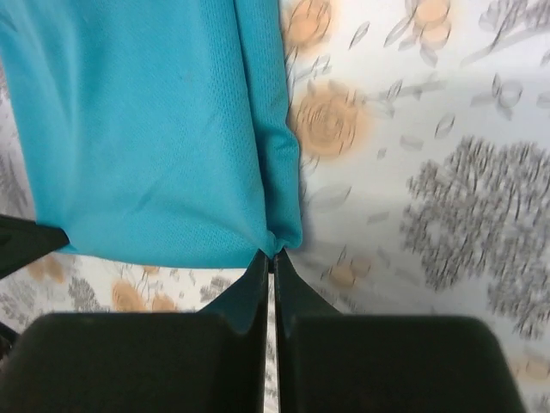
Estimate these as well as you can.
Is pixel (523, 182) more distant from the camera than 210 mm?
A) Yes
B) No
B)
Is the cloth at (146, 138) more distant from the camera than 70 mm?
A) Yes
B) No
A)
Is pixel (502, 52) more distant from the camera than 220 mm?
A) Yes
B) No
B)
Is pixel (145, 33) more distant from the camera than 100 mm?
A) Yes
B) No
A)
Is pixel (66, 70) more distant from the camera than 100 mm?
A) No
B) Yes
B)
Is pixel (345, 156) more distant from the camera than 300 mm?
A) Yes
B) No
B)
